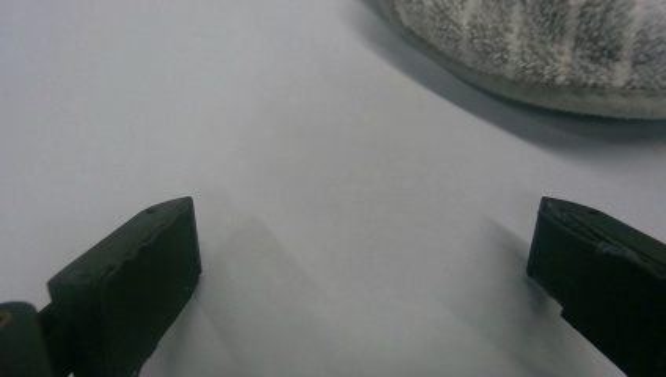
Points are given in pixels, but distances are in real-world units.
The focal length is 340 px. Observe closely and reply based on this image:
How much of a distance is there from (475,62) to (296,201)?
0.077 m

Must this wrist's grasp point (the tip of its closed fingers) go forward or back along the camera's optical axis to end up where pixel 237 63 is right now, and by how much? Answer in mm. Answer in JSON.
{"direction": "forward", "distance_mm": 22}

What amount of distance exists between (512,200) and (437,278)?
0.120ft

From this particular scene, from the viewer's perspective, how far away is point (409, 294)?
0.303ft

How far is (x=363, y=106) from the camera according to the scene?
0.406 feet

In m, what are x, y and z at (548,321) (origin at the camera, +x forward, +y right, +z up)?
(0.080, 0.051, -0.032)

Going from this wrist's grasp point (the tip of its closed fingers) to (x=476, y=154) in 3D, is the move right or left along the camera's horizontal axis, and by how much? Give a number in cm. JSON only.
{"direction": "right", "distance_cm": 3.9}

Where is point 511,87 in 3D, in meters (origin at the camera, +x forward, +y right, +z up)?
(0.113, 0.060, 0.034)

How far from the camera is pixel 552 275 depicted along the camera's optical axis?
0.077 m

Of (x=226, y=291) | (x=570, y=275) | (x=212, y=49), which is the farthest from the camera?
(x=212, y=49)

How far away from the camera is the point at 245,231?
10.2 cm

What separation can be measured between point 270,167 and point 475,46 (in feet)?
0.259

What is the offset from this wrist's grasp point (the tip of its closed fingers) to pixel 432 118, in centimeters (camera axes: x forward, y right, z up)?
(0.8, 2.7, 3.1)

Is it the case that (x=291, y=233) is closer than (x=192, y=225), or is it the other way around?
(x=192, y=225)

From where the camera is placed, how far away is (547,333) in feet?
0.260

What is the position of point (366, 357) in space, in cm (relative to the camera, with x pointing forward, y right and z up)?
(8.5, 0.9, -4.2)

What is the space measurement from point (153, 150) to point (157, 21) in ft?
0.225

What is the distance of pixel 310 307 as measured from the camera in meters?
0.091

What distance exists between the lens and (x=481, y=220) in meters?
0.103

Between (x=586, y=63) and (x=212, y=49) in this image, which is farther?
(x=212, y=49)

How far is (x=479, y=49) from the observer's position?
11.3 centimetres

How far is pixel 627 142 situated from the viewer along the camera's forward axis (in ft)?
0.378

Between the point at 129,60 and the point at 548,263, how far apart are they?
0.159 m

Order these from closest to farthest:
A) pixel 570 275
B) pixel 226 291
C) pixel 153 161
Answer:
pixel 570 275
pixel 226 291
pixel 153 161

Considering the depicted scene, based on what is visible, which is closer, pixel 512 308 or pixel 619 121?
pixel 512 308

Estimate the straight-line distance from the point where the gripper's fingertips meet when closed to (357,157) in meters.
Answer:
0.017
